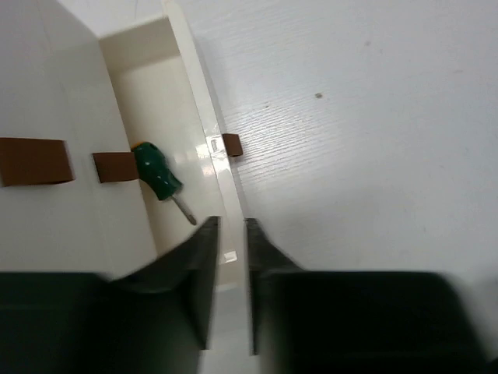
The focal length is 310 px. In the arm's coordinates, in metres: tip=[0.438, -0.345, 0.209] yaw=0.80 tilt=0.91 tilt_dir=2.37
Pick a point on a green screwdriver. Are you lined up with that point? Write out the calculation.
Green screwdriver: at (154, 171)
Where the gripper would land if lowered straight down: (240, 209)
Offset right in the picture ≈ -0.085 m
Offset up in the picture ≈ 0.039 m
Picture right, in the arm's axes = (cos(yaw), sin(yaw)) = (cos(0.80), sin(0.80)) = (0.697, 0.717)
Picture up, in the arm's axes = (-sin(yaw), cos(yaw)) = (-0.717, 0.697)
Move = offset right · picture right + offset up · picture up = -0.085 · (0.697, 0.717) + 0.039 · (-0.717, 0.697) = (-0.087, -0.034) m
New position = tip + move = (0.438, -0.345) + (-0.087, -0.034) = (0.351, -0.379) m
Distance to move = √((-0.087)² + (-0.034)²) = 0.093 m
Lined up (within 0.02 m)? 0.093 ≥ 0.02, so no
